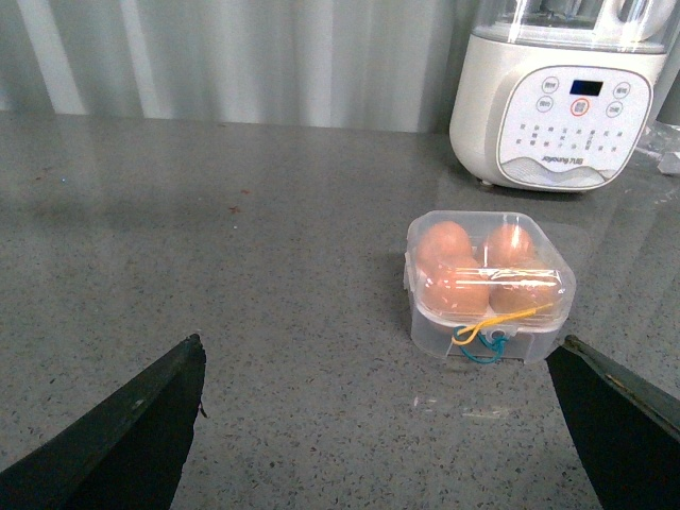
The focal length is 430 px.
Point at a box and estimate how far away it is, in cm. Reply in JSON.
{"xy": [478, 268], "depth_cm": 25.9}
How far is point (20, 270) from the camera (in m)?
0.339
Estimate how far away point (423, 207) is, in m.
0.471
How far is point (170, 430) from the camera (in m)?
0.083
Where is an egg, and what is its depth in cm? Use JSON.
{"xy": [457, 289], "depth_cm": 25.4}
